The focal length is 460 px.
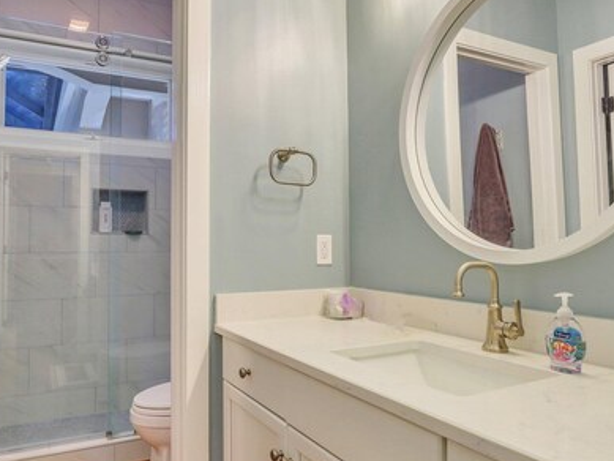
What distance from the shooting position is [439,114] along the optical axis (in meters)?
1.48

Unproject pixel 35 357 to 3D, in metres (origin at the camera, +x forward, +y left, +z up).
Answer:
(2.30, 1.44, -0.68)

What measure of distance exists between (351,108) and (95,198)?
1546 mm

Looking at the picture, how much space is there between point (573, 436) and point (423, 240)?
0.89 metres

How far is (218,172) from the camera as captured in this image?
154 centimetres

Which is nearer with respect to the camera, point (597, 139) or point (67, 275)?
point (597, 139)

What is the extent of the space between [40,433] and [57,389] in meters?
0.23

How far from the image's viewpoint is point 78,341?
2.41 meters

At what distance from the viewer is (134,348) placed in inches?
99.9

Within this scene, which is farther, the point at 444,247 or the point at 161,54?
the point at 161,54

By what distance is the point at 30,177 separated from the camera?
235cm

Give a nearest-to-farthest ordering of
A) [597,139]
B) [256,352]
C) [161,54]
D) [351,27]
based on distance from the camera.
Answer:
[597,139], [256,352], [351,27], [161,54]

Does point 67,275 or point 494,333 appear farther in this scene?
point 67,275

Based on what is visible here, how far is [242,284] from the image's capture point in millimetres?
1569

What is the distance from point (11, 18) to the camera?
2.37 m

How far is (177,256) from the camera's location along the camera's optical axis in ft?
4.91

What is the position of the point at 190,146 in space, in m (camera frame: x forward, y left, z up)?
(1.48, 0.38, 0.27)

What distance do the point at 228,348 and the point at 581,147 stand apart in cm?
111

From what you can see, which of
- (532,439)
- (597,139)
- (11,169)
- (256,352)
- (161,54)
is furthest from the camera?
(161,54)

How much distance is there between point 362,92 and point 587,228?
3.21ft

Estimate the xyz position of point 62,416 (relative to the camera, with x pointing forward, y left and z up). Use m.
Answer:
(2.29, 1.30, -0.99)

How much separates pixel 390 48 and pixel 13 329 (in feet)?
7.30

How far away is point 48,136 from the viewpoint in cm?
242
